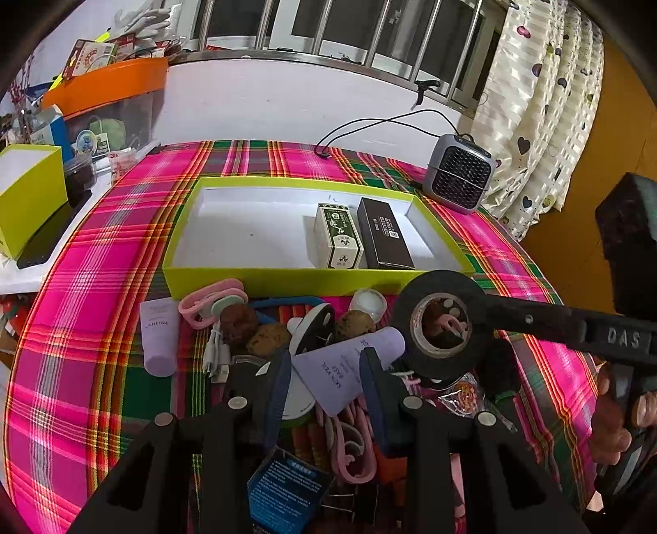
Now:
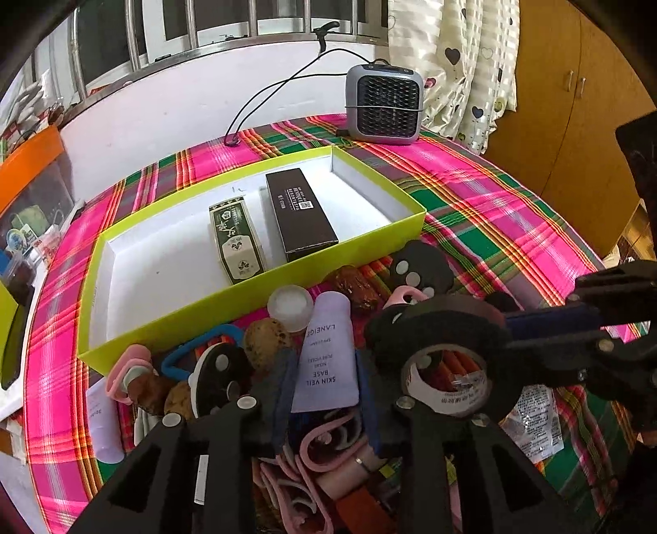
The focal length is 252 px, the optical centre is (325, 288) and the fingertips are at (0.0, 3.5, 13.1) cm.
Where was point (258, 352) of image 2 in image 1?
[348, 325]
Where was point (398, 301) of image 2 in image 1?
[444, 323]
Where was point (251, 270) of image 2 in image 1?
[346, 265]
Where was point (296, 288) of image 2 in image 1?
[377, 293]
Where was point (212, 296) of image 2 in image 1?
[310, 270]
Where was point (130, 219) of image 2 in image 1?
[228, 179]
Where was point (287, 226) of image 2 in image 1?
[380, 244]
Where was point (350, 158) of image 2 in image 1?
[426, 211]
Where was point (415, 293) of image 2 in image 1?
[455, 322]
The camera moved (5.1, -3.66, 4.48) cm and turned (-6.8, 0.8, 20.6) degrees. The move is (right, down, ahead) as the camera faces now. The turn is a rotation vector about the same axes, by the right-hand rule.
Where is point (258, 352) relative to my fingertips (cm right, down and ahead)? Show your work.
Match in image 1: (348, 325)
Lens distortion: small
Without the rotation = (348, 325) rotated by (6.8, -0.8, -20.6) degrees = (350, 286)
Parallax in x = 350 - 258 = 92 px
Pixels from centre = 350 - 325 = 25 px
Depth = (focal length · move right - pixels from centre · move ahead) / parallax = (252 · 5.1 - 25 · 4.48) / 92 = (1285.2 - 112) / 92 = 1173.2 / 92 = 12.8 cm
Right of the camera ≈ -3.6 cm
Down from the camera ≈ 3.4 cm
Offset = (right, down, depth) - fingertips = (-3.6, 3.4, 12.8) - (0.0, 3.5, 13.1) = (-3.6, -0.1, -0.3) cm
Is that point where the fingertips would close? maybe
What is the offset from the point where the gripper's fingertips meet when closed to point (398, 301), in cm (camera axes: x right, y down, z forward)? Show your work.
Match in image 1: (444, 323)
Lens distortion: small
Without the rotation = (444, 323) rotated by (6.8, -0.8, -20.6) degrees = (439, 250)
Parallax in y = 250 - 301 = -51 px
Pixels from centre = 250 - 288 = -38 px
Depth = (focal length · move down - pixels from centre · move ahead) / parallax = (252 · (-3.66) - (-38) · 4.48) / (-51) = (-922.32 - (-170.24)) / (-51) = -752.08 / (-51) = 14.7 cm
Right of the camera = (x - centre x) · depth / focal length = (398 - 325) · 14.7 / 252 = 4.3 cm
Down from the camera = (y - centre y) · depth / focal length = (301 - 288) · 14.7 / 252 = 0.8 cm
Offset = (right, down, depth) - fingertips = (4.3, 0.8, 14.7) - (0.0, 3.5, 13.1) = (4.3, -2.7, 1.6) cm
Is that point where the fingertips would close? no
